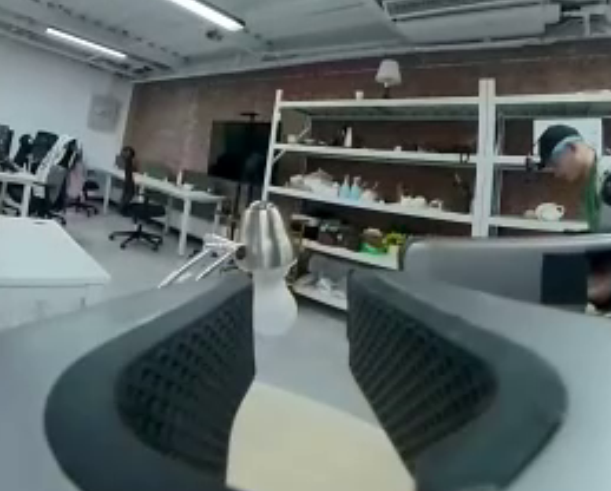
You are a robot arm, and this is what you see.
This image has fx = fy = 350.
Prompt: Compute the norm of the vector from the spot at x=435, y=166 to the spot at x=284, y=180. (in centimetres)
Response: about 163.8 centimetres

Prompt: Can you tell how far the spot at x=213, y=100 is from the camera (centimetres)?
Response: about 468.7 centimetres

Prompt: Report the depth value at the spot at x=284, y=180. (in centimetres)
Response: about 388.2 centimetres

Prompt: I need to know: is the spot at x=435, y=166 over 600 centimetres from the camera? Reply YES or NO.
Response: NO

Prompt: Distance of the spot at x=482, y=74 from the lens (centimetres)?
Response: about 273.1 centimetres

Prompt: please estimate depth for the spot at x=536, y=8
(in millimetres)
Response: about 1910 millimetres

